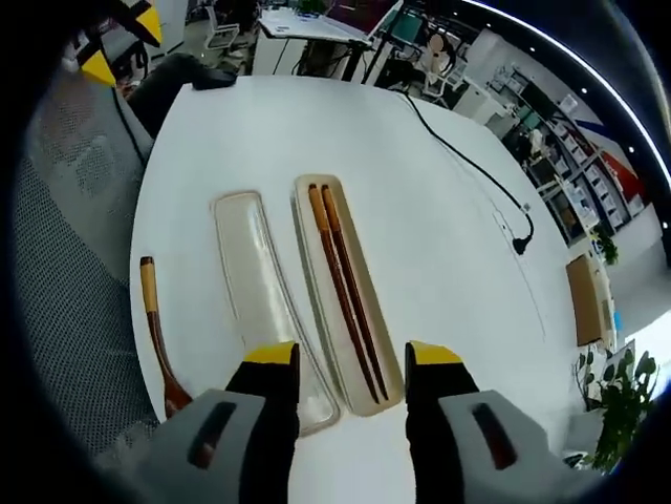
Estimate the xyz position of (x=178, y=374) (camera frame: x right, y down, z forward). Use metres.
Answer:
(-0.138, 0.106, 0.120)

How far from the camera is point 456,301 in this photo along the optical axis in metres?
0.246

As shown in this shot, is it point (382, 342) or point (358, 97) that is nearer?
point (382, 342)

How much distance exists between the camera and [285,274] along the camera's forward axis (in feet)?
0.640

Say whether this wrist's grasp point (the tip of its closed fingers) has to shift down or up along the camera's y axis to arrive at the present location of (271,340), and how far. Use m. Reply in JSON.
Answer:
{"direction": "down", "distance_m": 0.023}

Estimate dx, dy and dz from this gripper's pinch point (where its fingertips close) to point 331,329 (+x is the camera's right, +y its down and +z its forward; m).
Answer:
(-0.024, 0.015, 0.051)

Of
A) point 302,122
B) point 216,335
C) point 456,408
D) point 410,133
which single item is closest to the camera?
point 456,408

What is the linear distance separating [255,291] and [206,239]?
0.236 feet

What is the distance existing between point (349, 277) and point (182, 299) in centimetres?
15.7

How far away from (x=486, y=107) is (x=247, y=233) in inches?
150.00

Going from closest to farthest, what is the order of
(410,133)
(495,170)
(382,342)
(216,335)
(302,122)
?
(216,335), (382,342), (302,122), (410,133), (495,170)

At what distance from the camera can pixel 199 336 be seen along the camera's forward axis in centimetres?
14.3

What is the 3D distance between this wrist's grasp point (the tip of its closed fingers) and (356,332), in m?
0.062

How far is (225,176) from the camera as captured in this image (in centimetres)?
22.2

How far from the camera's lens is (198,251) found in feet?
0.574

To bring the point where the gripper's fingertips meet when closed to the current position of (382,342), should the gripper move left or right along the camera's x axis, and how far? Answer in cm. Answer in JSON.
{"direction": "right", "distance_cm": 2.0}

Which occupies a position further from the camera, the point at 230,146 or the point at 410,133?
the point at 410,133

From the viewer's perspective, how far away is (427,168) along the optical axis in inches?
14.37

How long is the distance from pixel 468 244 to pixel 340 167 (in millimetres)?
221

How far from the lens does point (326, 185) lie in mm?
247

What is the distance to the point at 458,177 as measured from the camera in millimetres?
395

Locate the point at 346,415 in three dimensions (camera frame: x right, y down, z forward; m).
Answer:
(0.000, 0.146, 0.151)

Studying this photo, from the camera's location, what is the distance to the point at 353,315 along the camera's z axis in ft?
0.634

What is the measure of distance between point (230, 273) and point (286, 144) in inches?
7.62

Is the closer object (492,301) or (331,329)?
(331,329)

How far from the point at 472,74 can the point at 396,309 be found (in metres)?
5.099

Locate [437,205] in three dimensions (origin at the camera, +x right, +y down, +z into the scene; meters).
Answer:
(0.141, -0.063, 0.321)
